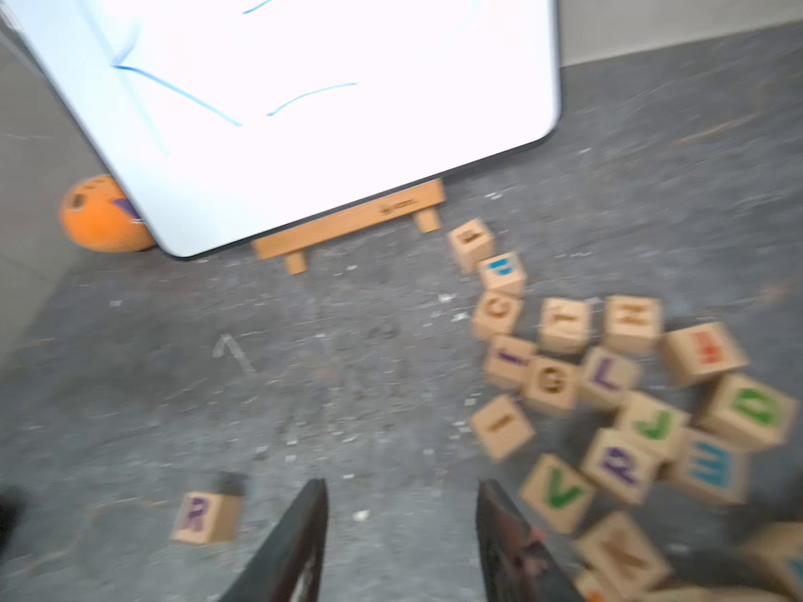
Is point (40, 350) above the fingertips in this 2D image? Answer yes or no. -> Yes
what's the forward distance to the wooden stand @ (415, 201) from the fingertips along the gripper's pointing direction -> 0.261 metres
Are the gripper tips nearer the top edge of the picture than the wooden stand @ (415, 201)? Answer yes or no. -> No
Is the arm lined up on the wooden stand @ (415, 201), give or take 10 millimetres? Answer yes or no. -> No
